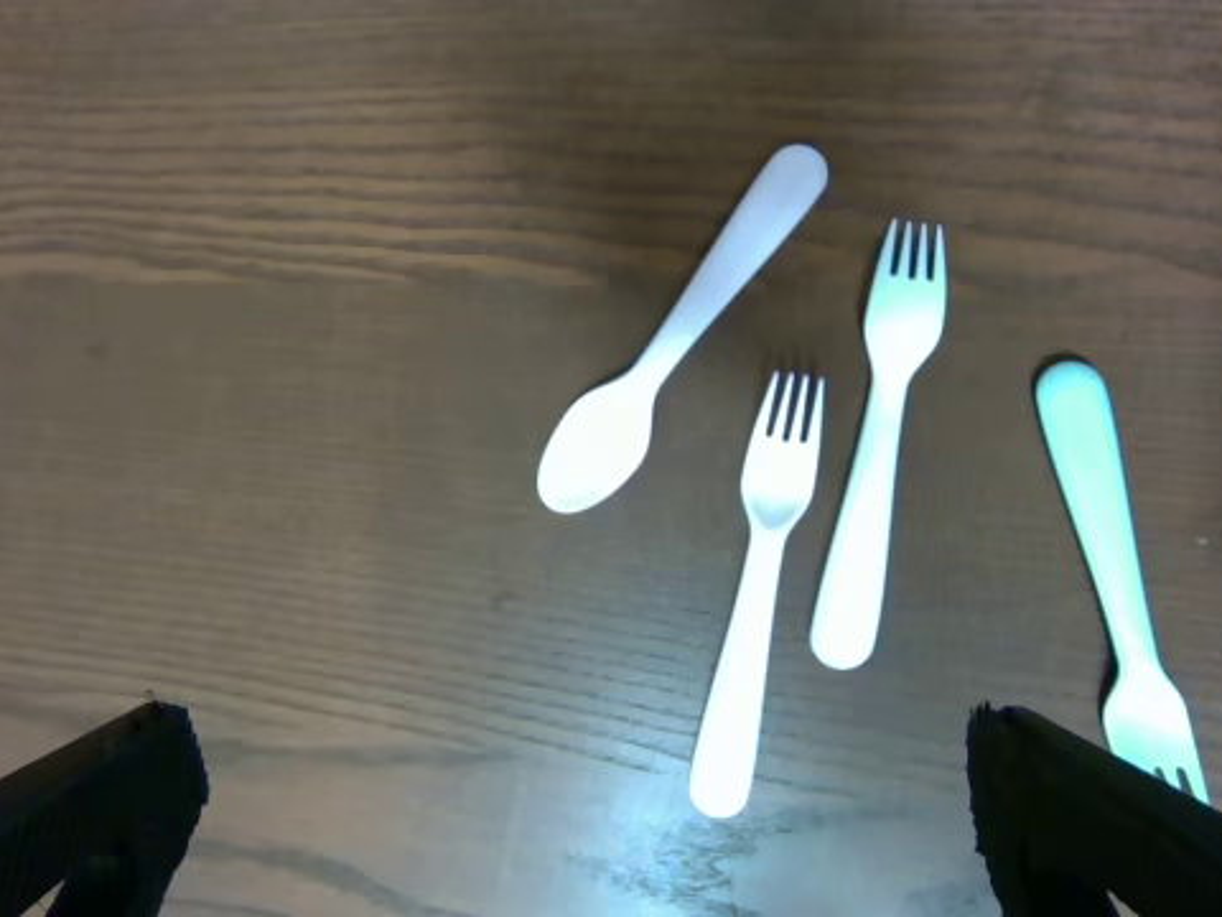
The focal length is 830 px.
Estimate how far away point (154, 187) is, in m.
0.352
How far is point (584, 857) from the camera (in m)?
0.308
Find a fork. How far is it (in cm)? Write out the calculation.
Pixel: (785, 444)
Opposite edges: (711, 816), (799, 376)
Apparent size = sqrt((799 - 711)^2 + (816 - 376)^2) = 449 px
Real size ≈ 16.3 cm
Distance = focal length * real size / apparent size = 830 * 16.3 / 449 = 30.1 cm
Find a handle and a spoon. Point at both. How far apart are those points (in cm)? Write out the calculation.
Handle: at (729, 729), depth ≈ 30.0 cm
Spoon: at (604, 429), depth ≈ 30.9 cm
Gap across the image ≈ 11.8 cm
Depth gap = 30.9 - 30.0 = 0.9 cm
Straight-line distance = sqrt(gap across the image^2 + depth gap^2) = sqrt(11.8^2 + 0.9^2) = 11.8 cm
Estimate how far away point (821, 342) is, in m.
0.299
